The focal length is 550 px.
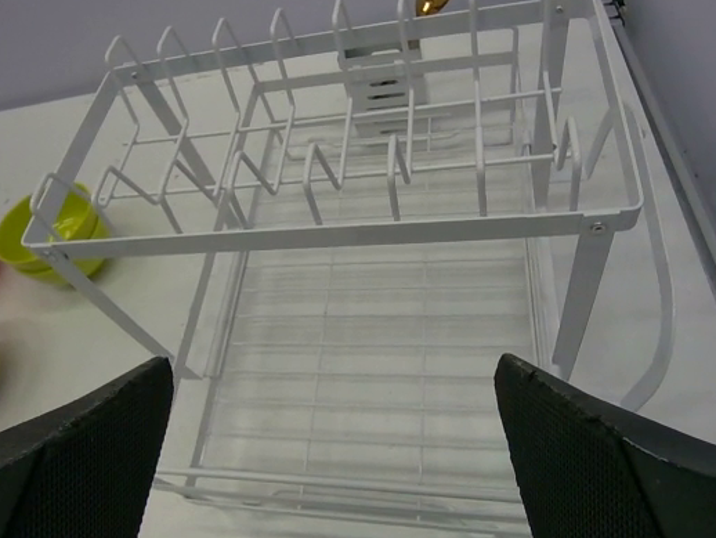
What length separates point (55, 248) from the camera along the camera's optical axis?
0.284 meters

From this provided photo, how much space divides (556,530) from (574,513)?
0.43 inches

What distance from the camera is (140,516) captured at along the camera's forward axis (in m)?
0.122

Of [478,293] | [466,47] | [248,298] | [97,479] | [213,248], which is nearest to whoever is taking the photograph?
[97,479]

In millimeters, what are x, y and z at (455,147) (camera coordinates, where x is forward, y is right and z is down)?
(597, 105, -131)

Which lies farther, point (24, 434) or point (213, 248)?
point (213, 248)

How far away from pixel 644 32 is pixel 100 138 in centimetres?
71.5

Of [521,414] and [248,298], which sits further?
[248,298]

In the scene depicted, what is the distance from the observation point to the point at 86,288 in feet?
1.034

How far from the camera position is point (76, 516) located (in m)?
0.093

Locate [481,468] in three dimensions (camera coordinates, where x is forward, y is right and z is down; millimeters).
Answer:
(408, 93, 151)

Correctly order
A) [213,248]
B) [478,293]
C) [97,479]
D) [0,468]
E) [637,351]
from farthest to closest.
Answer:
[478,293]
[637,351]
[213,248]
[97,479]
[0,468]

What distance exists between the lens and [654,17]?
0.645 m

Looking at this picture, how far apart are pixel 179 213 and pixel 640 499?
2.022ft

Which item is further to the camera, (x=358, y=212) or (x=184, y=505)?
(x=358, y=212)

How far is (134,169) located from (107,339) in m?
0.252

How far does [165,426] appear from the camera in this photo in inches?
5.58

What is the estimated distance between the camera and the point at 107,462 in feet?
0.345

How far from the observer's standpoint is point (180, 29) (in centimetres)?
76.7

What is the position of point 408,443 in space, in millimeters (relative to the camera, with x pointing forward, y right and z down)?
(429, 40, 139)

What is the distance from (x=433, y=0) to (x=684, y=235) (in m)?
0.309

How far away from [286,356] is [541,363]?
22.1 cm

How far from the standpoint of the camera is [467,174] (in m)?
0.573
